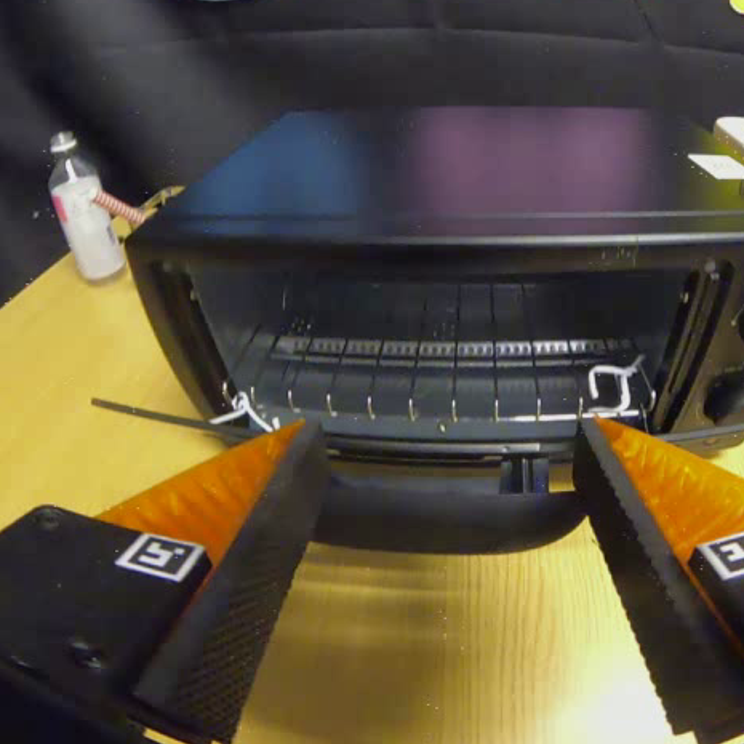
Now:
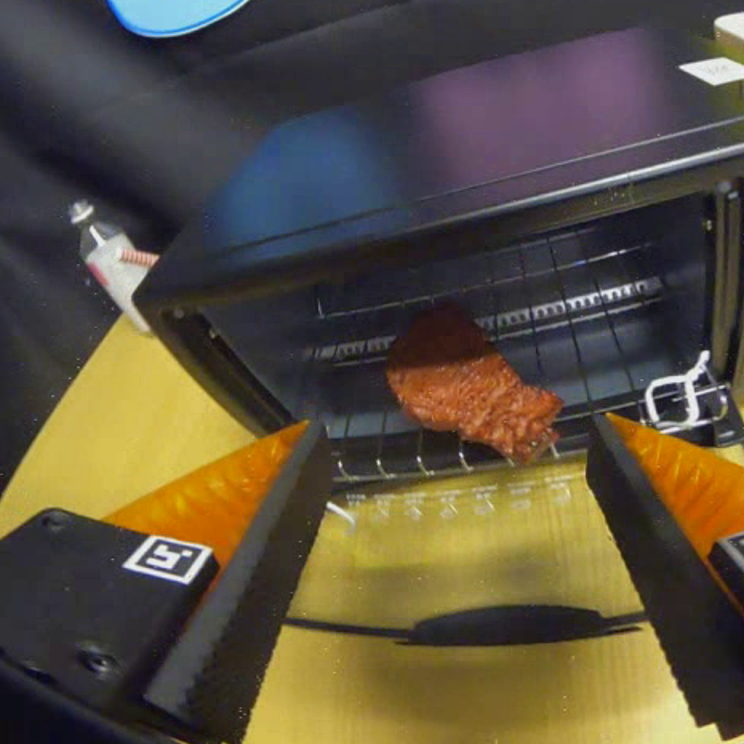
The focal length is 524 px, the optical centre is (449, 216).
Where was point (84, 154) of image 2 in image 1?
[75, 86]
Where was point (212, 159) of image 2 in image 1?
[195, 128]
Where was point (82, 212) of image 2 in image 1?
[64, 143]
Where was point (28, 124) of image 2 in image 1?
[31, 45]
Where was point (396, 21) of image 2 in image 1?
[416, 44]
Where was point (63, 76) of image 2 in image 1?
[82, 7]
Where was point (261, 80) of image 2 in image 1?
[270, 66]
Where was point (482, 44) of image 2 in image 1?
[489, 85]
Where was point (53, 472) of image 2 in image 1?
out of view
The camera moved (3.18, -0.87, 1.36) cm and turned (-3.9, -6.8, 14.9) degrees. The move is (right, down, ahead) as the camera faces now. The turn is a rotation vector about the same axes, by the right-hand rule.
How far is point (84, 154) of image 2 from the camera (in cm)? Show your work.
Same point in image 1: (75, 86)
Lens distortion: too large to triangulate
Estimated depth ≈ 68.6 cm
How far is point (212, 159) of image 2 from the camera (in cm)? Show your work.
Same point in image 1: (195, 128)
Lens distortion: too large to triangulate
Estimated depth ≈ 74.2 cm
